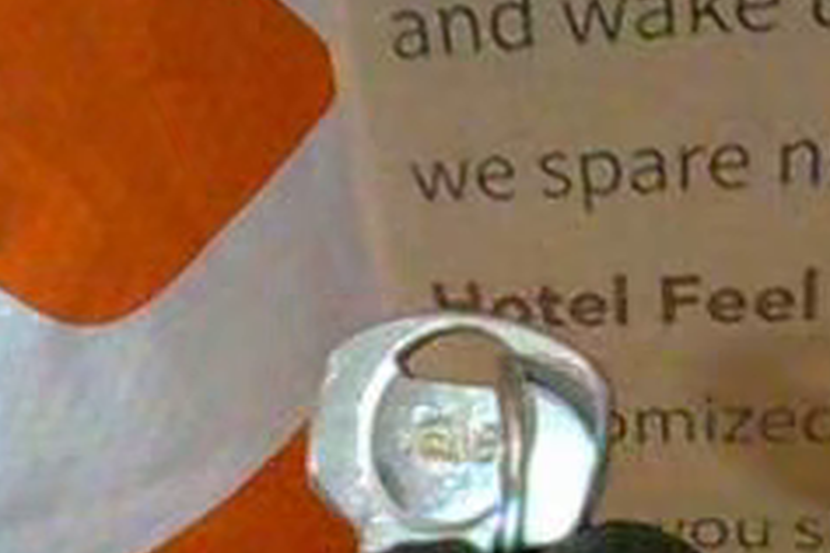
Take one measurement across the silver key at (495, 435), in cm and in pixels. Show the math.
Actual span ≈ 2.2 cm
Endpoints: (313, 435), (604, 435)
Apparent span = 604 - 313 = 291 px
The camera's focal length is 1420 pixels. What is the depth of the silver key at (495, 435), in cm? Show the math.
Distance = focal length × actual span / apparent span = 1420 × 2.2 / 291 = 10.7 cm
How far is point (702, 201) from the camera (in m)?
0.12
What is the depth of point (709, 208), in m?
0.12
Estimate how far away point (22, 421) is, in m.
0.18
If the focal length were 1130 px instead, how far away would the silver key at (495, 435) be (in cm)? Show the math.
Distance = focal length × actual span / apparent span = 1130 × 2.2 / 291 = 8.5 cm
